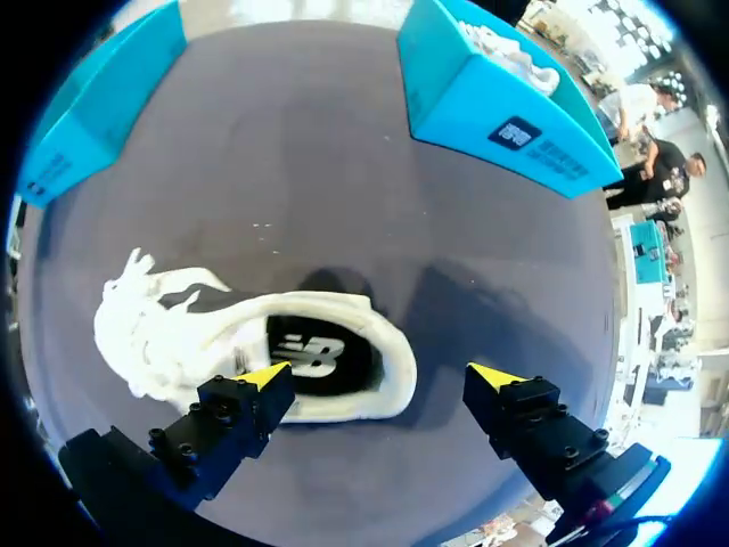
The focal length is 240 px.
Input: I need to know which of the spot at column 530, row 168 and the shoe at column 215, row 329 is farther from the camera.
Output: the spot at column 530, row 168
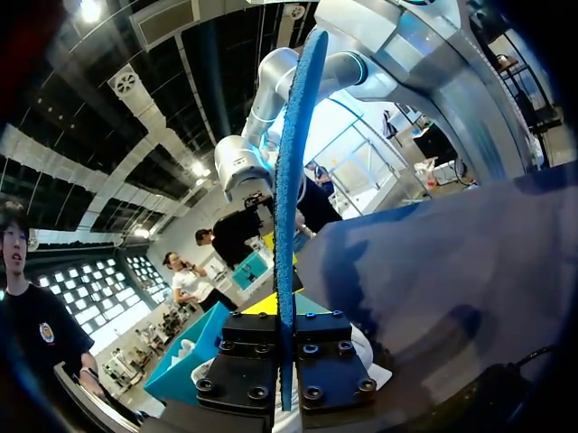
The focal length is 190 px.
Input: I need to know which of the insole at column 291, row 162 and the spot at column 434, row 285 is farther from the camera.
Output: the spot at column 434, row 285
